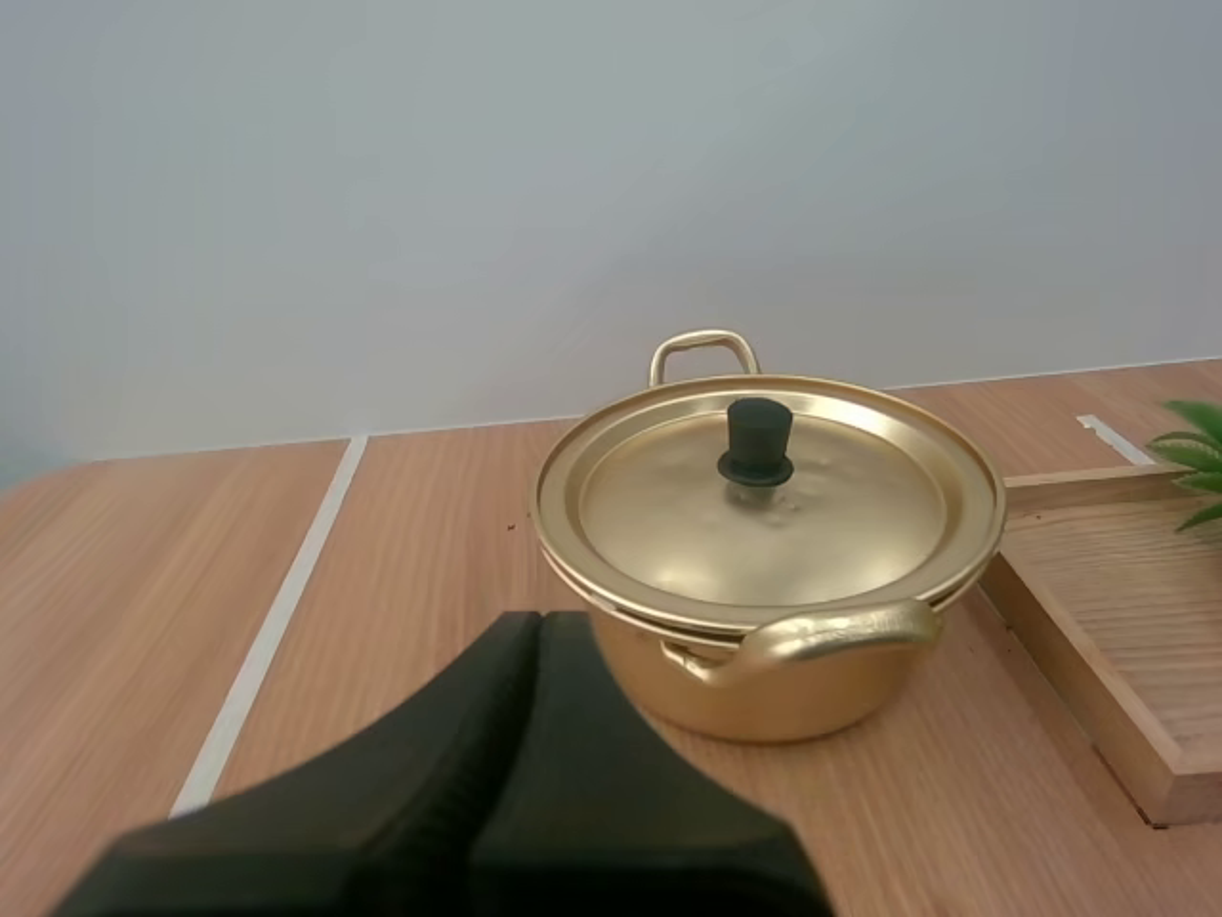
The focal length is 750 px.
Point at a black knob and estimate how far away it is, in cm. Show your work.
Pixel: (760, 421)
Edge pixels: (756, 398), (756, 486)
Size in pixels = 486 - 398 = 88 px
Real size ≈ 3.1 cm
Depth = focal length * real size / size in pixels = 750 * 3.1 / 88 = 26.4 cm
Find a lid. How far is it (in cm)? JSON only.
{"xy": [728, 505], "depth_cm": 25.8}
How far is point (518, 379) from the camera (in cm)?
46.8
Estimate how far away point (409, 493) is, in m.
0.42
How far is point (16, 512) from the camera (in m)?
0.43
